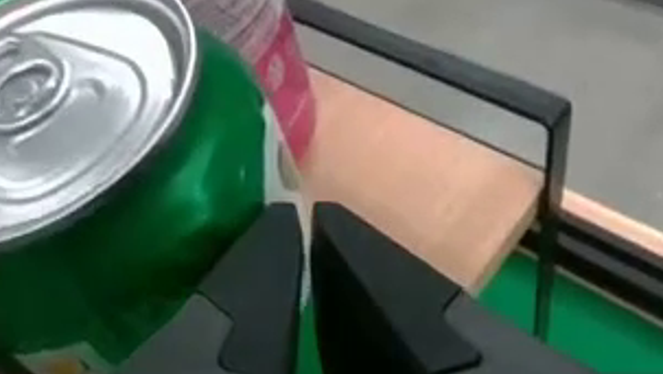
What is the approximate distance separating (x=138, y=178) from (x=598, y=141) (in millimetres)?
1395

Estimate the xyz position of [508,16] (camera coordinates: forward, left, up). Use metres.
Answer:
(1.608, -0.390, 0.383)

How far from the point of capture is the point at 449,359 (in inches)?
2.52

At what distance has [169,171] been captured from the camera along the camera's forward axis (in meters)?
0.097

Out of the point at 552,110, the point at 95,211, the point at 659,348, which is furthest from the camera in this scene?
the point at 659,348

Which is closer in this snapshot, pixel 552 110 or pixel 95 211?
pixel 95 211

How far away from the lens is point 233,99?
0.355 feet

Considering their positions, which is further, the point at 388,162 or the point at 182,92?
the point at 388,162

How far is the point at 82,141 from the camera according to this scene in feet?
0.306

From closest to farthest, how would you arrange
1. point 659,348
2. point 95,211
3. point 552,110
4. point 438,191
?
1. point 95,211
2. point 552,110
3. point 438,191
4. point 659,348

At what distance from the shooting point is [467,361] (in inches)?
2.51

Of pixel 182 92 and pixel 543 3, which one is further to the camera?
pixel 543 3

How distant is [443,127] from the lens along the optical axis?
0.769ft

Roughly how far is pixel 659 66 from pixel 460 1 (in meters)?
0.444

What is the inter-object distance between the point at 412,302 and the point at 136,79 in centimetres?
5.0

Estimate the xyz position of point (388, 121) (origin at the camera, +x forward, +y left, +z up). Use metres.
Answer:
(0.239, -0.018, 0.022)

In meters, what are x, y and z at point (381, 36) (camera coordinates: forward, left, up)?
(0.227, -0.016, 0.048)

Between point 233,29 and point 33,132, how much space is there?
3.47 inches

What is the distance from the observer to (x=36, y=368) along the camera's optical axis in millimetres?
104

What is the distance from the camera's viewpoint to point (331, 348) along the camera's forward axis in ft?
0.302

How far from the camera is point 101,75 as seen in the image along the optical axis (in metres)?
0.099

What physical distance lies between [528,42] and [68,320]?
5.120 feet
